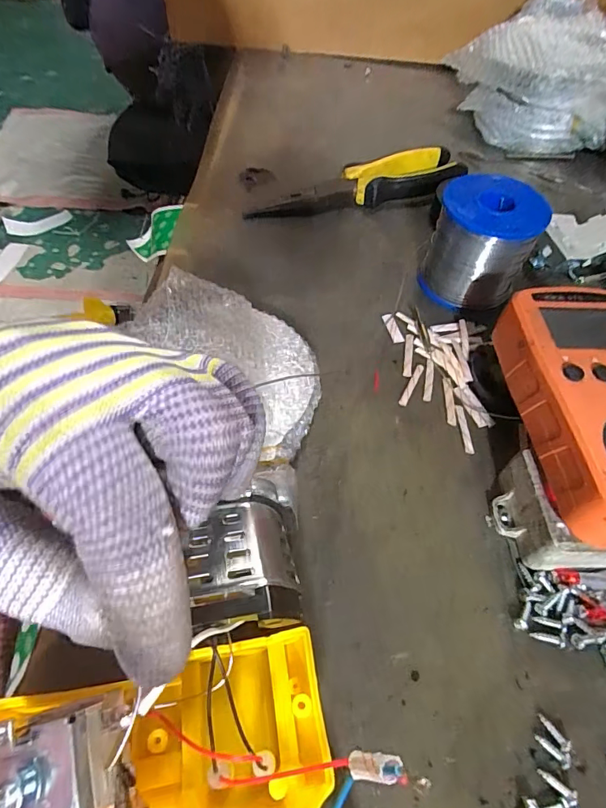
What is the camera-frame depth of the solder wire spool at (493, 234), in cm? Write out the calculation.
Edges: (504, 175), (467, 311)
Physical size parallel to the image plane ≈ 9.5 cm
Apparent size = √((504 − 467)² + (311 − 175)²) = 141 px
Focal length ≈ 440 px
Distance = focal length × physical size / apparent size = 440 × 9.5 / 141 = 29.6 cm
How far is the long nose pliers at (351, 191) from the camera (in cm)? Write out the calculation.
Edges: (244, 219), (466, 167)
Physical size parallel to the image plane ≈ 19.3 cm
Apparent size = √((466 − 244)² + (219 − 167)²) = 228 px
Distance = focal length × physical size / apparent size = 440 × 19.3 / 228 = 37.2 cm
